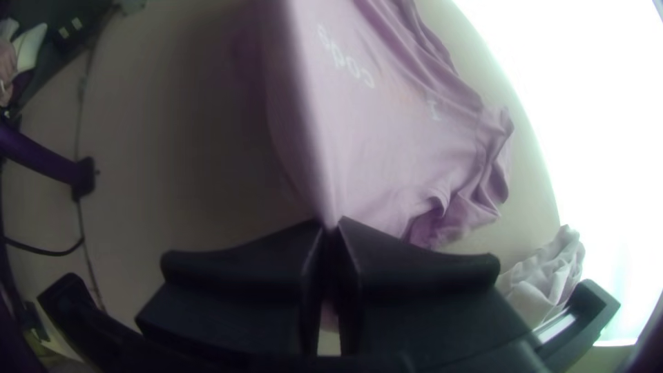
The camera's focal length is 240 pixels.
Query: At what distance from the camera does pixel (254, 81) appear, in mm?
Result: 252
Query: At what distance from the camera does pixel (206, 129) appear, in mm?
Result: 225
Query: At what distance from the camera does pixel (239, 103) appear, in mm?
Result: 241
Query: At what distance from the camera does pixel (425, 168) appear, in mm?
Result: 251
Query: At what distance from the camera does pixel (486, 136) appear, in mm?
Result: 280
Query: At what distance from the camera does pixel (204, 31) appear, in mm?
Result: 260
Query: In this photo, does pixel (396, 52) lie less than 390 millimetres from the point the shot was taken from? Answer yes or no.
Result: yes
